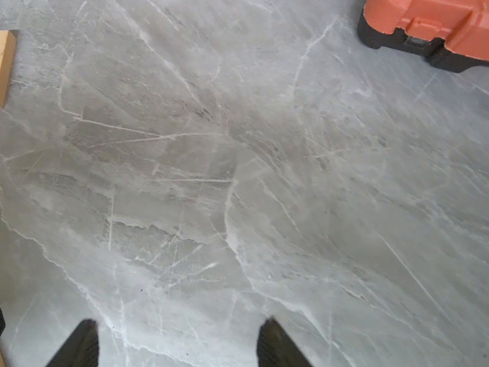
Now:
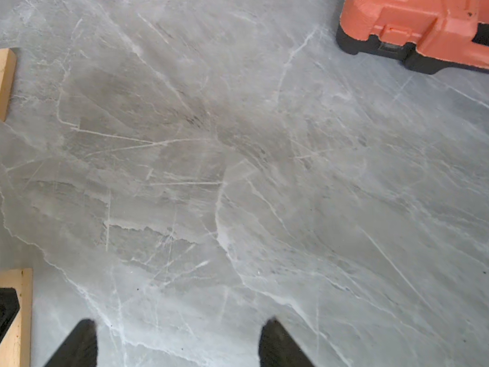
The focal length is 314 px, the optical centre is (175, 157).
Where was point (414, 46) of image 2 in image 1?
[442, 42]
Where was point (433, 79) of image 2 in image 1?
[459, 77]
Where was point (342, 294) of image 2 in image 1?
[357, 302]
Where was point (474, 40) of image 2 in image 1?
out of view
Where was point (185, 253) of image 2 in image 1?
[192, 254]
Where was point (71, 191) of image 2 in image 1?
[72, 185]
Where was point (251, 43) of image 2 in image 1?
[266, 33]
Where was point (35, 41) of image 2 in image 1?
[36, 24]
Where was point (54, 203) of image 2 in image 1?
[54, 196]
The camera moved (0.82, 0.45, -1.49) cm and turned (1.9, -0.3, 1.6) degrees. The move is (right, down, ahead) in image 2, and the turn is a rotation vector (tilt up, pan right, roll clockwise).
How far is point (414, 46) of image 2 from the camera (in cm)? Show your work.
In image 1: (442, 42)
Lens distortion: small, but non-square pixels can throw off triangulation
Depth by eye: about 25.9 cm
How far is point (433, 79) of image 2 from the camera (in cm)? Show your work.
In image 1: (459, 77)
Lens distortion: small, but non-square pixels can throw off triangulation
Depth by eye: about 27.6 cm
